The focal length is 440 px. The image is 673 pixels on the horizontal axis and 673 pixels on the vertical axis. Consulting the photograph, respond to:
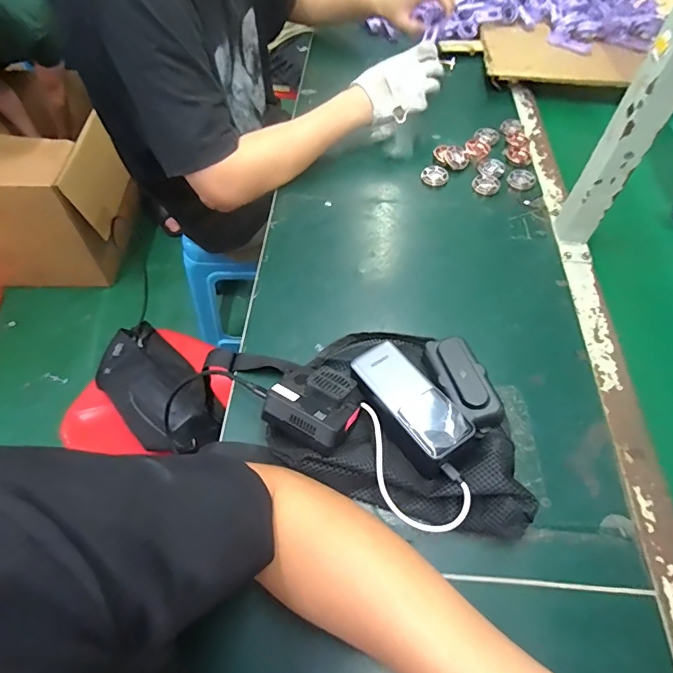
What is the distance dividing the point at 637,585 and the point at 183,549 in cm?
38.0

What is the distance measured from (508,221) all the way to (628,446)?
0.331 meters

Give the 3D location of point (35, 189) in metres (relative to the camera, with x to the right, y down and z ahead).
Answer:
(-0.769, -0.375, 1.127)

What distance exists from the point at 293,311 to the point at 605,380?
364 millimetres

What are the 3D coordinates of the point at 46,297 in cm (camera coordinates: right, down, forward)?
(-89.0, -12.0, 135.6)

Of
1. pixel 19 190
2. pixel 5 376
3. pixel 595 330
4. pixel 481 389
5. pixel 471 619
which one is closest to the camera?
pixel 471 619

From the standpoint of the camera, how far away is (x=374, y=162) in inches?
27.29

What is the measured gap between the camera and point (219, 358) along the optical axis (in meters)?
0.509

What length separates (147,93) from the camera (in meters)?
0.567

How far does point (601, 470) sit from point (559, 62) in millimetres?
767

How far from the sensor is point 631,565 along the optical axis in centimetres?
38.5

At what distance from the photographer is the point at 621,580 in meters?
0.378

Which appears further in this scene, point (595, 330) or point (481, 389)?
point (595, 330)

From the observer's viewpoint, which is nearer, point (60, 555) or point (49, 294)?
point (60, 555)

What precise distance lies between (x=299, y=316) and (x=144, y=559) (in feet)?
1.220

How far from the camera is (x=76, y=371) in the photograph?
1280 mm

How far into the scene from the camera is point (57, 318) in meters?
1.336

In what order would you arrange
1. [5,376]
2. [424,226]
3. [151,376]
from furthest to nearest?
[5,376], [151,376], [424,226]

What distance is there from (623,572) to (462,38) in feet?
3.143

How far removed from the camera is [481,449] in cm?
40.8

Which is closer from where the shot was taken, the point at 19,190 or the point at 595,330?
the point at 595,330

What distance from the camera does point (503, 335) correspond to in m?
0.517

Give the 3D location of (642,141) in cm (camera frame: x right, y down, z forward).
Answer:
(33.3, -21.2, 48.0)
